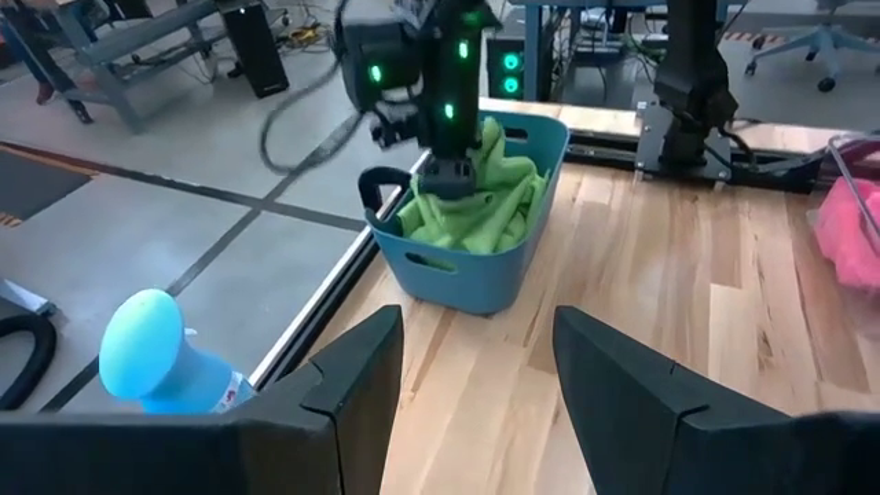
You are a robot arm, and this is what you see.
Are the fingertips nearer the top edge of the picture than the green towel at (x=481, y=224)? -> no
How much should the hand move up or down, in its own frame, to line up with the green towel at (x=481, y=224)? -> down 3.5 in
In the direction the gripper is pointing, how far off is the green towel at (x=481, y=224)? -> 15.4 in
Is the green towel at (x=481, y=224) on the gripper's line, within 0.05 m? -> no
